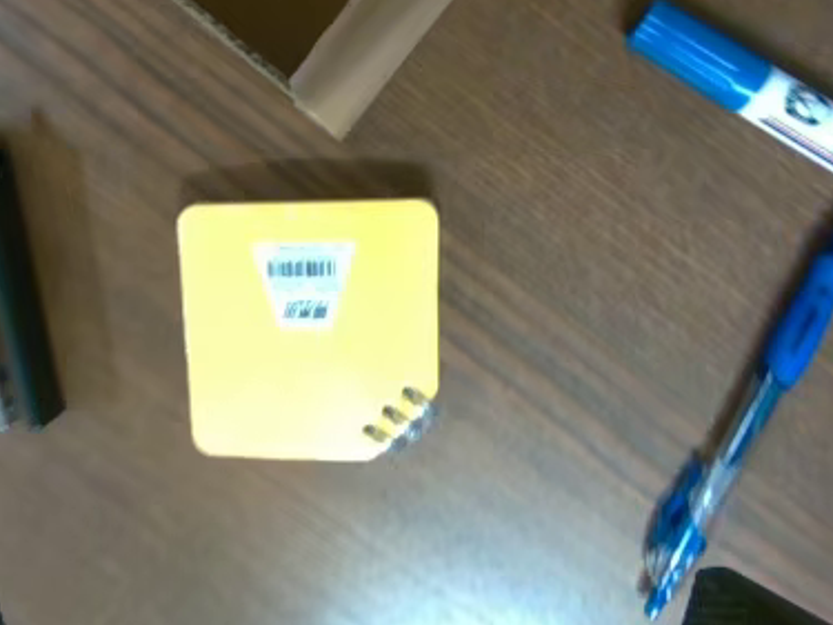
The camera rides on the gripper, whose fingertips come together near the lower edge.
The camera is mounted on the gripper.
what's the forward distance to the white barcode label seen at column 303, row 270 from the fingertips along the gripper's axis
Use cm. about 13.5 cm
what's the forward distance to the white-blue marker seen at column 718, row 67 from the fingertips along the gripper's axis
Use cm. about 14.1 cm
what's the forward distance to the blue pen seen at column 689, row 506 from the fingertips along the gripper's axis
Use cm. about 12.0 cm
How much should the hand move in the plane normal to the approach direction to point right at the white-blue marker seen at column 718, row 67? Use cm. 10.4 cm right; 5.6 cm up
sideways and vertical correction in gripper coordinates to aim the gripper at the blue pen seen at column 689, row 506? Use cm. 11.2 cm right; 7.8 cm down
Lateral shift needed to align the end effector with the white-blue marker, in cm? 10.4 cm right
